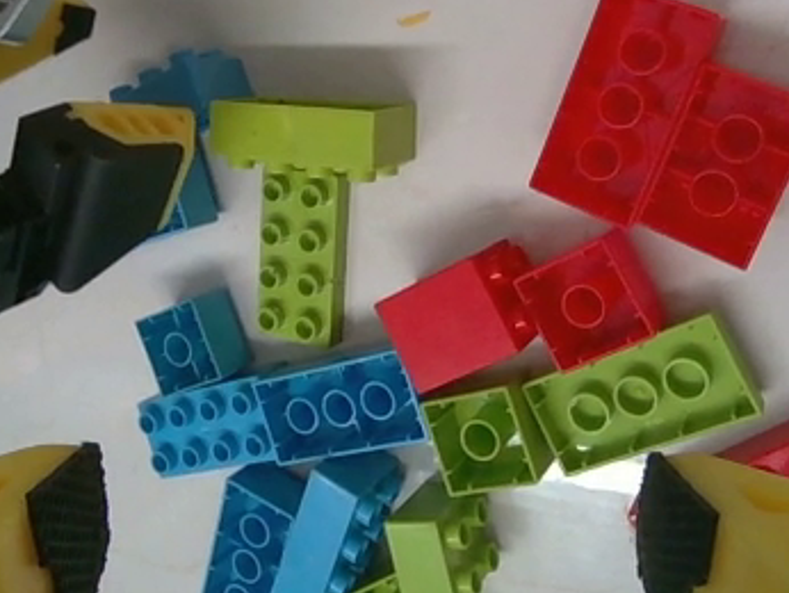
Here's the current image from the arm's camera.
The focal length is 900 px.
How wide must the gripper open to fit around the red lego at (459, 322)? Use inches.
1.7
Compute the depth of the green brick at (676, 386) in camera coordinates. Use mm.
263
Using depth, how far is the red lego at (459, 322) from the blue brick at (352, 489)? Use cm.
7.5
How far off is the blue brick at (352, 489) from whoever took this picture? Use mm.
300
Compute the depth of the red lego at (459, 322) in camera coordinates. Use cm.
27.1
